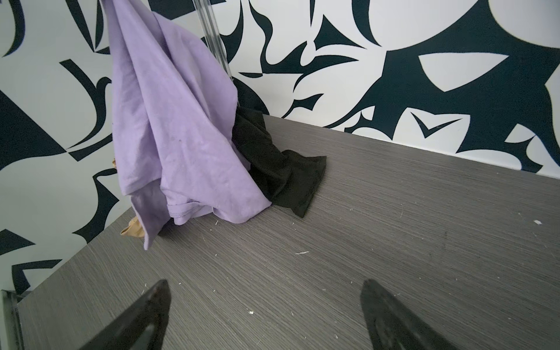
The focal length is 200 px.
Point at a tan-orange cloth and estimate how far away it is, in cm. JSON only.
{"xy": [135, 230], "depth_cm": 39.0}
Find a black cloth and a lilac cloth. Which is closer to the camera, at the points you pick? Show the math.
Black cloth: pixel (286, 174), depth ≈ 44.4 cm
Lilac cloth: pixel (183, 175), depth ≈ 30.2 cm
Comparison: 30.2 < 44.4
Closer: lilac cloth
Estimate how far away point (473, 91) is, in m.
0.356
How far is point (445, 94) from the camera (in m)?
0.382
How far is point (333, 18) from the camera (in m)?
0.412
